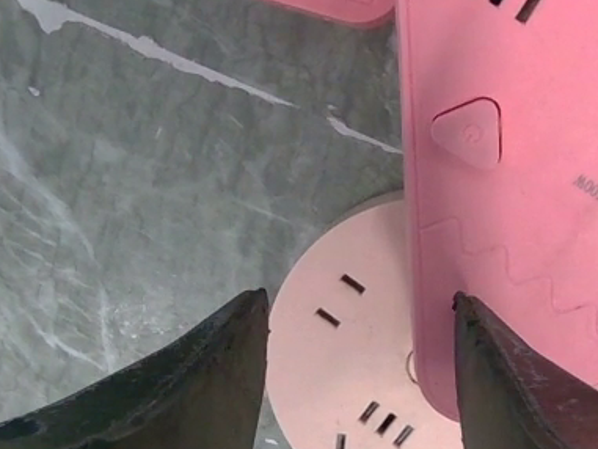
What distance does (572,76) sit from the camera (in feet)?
0.43

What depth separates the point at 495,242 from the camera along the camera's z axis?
5.71 inches

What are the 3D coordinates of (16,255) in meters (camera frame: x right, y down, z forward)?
(-0.097, 0.011, 0.251)

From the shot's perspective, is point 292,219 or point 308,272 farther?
point 292,219

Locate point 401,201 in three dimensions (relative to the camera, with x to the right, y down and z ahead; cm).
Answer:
(3.0, -0.7, 19.3)

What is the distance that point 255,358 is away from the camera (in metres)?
0.14

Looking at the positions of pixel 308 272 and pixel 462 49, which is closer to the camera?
pixel 462 49

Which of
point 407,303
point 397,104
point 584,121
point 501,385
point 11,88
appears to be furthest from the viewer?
point 11,88

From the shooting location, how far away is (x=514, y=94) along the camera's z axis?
136mm

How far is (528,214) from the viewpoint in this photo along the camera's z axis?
14.2cm

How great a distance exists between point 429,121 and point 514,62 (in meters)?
0.02

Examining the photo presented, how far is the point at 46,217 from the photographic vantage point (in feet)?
0.81

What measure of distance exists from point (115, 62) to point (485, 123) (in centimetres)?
14.1

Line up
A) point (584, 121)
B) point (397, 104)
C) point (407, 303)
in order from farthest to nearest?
point (397, 104) → point (407, 303) → point (584, 121)

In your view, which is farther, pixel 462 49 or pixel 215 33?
pixel 215 33

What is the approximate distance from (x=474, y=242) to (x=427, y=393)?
0.04 metres

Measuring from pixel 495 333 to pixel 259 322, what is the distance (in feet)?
0.17

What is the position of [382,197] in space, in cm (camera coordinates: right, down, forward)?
(2.8, -0.9, 22.0)

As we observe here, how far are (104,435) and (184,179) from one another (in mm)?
163

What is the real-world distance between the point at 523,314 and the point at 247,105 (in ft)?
0.39

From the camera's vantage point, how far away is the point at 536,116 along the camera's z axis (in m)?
0.14

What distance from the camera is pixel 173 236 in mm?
238

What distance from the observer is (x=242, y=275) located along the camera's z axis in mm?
235
